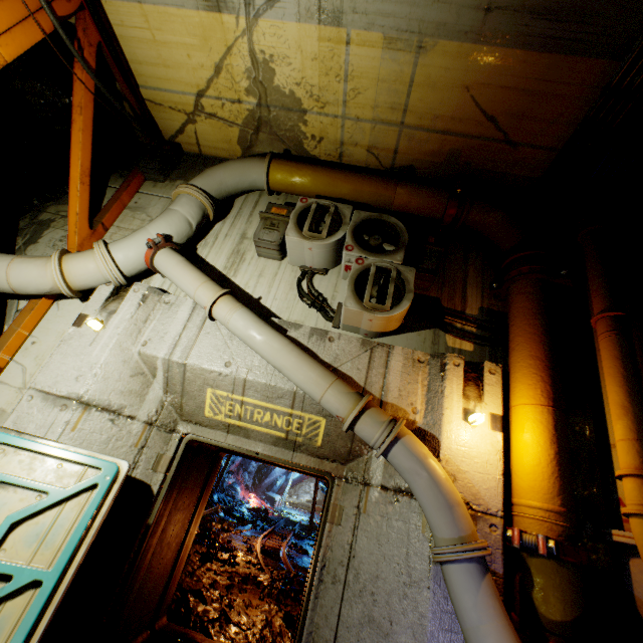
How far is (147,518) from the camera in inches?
143

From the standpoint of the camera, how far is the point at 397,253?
4234 mm

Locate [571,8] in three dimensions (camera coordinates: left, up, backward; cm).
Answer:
(-257, 322, -330)

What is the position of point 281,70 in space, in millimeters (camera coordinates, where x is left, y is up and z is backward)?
(552, 3487, -4473)

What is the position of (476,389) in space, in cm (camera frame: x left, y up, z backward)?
(-177, -77, -366)

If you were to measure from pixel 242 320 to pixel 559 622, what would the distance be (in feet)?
12.6

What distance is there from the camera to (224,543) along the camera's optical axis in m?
9.79

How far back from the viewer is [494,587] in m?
2.48

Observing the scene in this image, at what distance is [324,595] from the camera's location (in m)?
3.25

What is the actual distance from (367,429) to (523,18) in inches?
183

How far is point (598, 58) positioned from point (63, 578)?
7338 mm

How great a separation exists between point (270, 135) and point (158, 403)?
450 cm

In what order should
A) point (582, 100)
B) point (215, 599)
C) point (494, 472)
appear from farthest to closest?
point (215, 599)
point (582, 100)
point (494, 472)

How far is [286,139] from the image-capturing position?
535cm

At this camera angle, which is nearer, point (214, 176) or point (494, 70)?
point (494, 70)

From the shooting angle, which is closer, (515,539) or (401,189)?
(515,539)

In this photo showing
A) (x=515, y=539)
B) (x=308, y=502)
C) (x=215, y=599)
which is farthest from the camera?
(x=308, y=502)

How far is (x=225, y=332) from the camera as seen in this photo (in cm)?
405

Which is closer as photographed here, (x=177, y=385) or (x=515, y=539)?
(x=515, y=539)

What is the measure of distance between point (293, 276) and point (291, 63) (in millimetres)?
2866

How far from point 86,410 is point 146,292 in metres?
1.53

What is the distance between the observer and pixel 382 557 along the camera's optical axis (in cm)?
311

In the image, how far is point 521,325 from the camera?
3.80 metres
